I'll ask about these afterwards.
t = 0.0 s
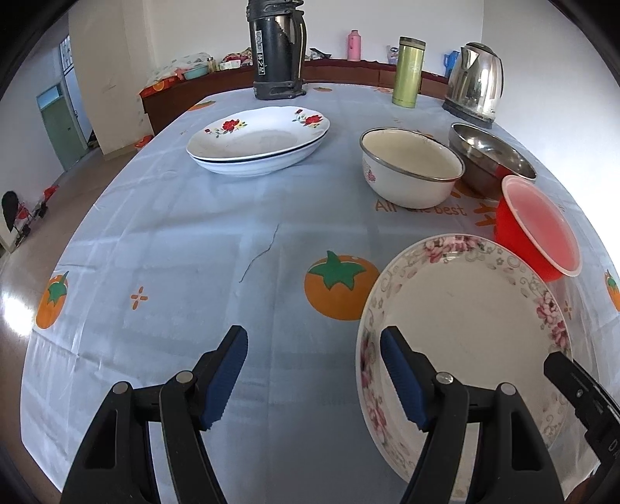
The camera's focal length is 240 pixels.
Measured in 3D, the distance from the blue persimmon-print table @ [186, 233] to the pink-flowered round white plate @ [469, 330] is 10in.
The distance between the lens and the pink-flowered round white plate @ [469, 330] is 5in.
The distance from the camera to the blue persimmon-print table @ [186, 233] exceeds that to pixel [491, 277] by 2in.
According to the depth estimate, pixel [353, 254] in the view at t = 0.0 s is 7in from the camera.
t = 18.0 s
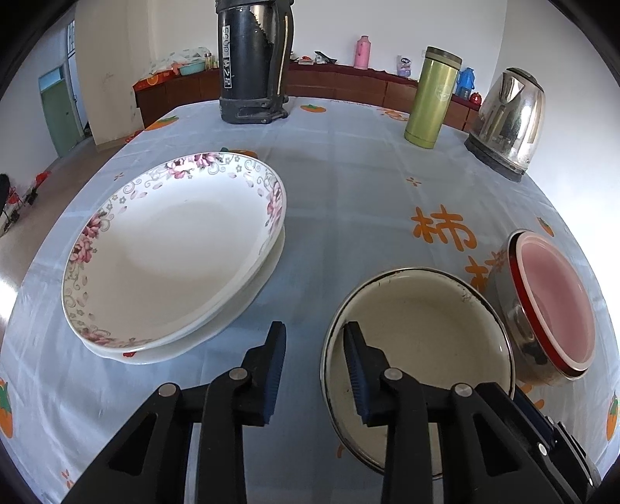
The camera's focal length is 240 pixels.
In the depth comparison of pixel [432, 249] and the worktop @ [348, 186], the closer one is pixel [432, 249].
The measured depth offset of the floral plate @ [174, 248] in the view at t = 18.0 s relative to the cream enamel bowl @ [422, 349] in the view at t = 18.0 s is 2in.
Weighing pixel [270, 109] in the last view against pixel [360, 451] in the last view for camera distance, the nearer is pixel [360, 451] in the last view.
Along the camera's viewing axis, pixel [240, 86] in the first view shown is 66in out.
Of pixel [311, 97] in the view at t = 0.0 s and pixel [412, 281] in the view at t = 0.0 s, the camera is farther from pixel [311, 97] in the view at t = 0.0 s.
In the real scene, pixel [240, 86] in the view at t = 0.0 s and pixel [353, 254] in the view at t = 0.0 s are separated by 92in, point to point.
